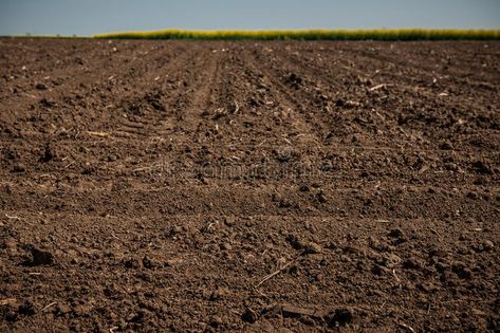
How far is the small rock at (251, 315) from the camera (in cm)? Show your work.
Edge pixels: (243, 311), (256, 320)
Actual size: about 10.1 cm
Apparent size = sqrt((256 - 243)^2 + (320 - 311)^2) = 16 px
Focal length: about 410 px
Distance = focal length * actual size / apparent size = 410 * 10.1 / 16 = 258.8 cm
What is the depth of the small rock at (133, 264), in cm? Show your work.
Edge pixels: (124, 263), (140, 264)
Actual size: about 12.0 cm
Apparent size = sqrt((140 - 124)^2 + (264 - 263)^2) = 16 px
Distance = focal length * actual size / apparent size = 410 * 12.0 / 16 = 307.5 cm
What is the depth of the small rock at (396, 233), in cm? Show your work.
Edge pixels: (389, 233), (404, 235)
Actual size: about 13.2 cm
Apparent size = sqrt((404 - 389)^2 + (235 - 233)^2) = 15 px
Distance = focal length * actual size / apparent size = 410 * 13.2 / 15 = 360.8 cm
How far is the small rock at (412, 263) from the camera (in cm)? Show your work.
Edge pixels: (402, 263), (421, 263)
Actual size: about 13.8 cm
Apparent size = 421 - 402 = 19 px
Distance = focal length * actual size / apparent size = 410 * 13.8 / 19 = 297.8 cm
